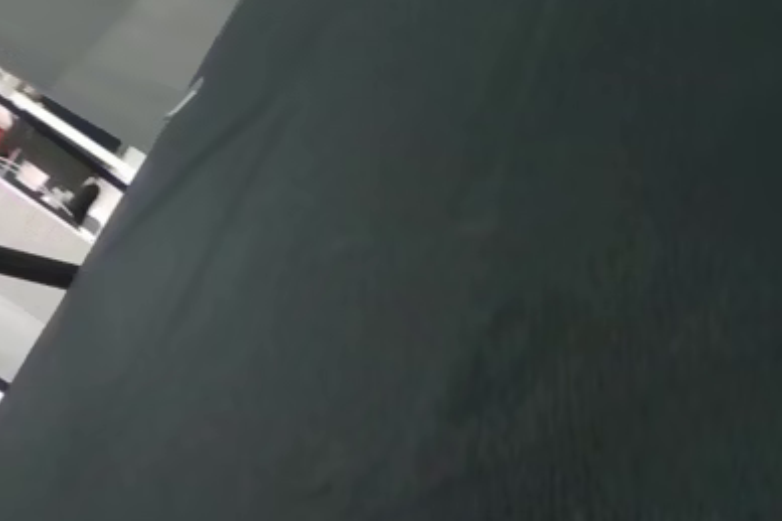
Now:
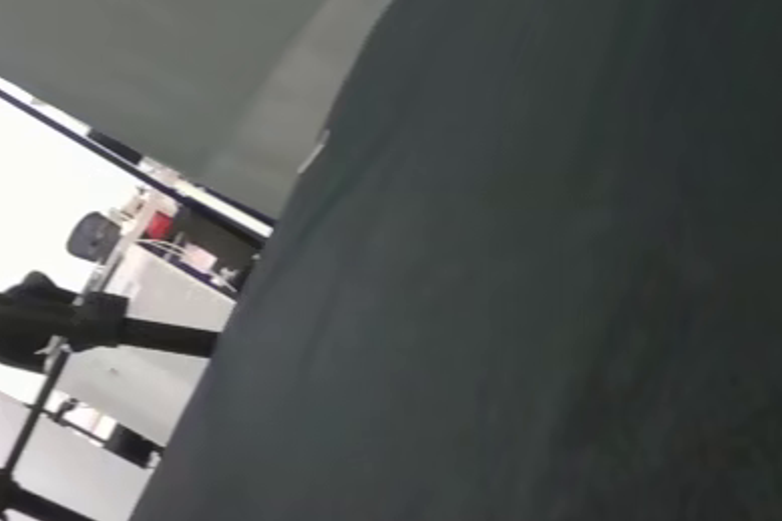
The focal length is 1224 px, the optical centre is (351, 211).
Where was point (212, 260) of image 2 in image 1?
[43, 178]
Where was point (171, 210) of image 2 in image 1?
[5, 122]
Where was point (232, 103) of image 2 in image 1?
[86, 26]
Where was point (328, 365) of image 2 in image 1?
[206, 315]
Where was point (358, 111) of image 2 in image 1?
[237, 66]
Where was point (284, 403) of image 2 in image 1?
[157, 345]
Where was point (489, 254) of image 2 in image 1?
[378, 235]
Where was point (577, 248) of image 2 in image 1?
[465, 244]
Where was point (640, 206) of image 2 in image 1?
[525, 216]
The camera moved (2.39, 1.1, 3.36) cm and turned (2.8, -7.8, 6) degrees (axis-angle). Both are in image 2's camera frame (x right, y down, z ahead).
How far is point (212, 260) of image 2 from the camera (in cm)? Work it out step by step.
In image 1: (43, 178)
Lens distortion: small
Corrected for the turn = (43, 178) rotated by (-2.8, 7.8, -6) degrees = (216, 261)
Disparity in x = 216 - 212 = 4 px, too small to triangulate
Estimated depth: about 580.9 cm
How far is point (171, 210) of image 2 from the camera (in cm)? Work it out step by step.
In image 1: (5, 122)
Lens distortion: small
Corrected for the turn = (5, 122) rotated by (-2.8, 7.8, -6) degrees = (175, 211)
Disparity in x = 175 - 171 = 4 px, too small to triangulate
Estimated depth: about 624.9 cm
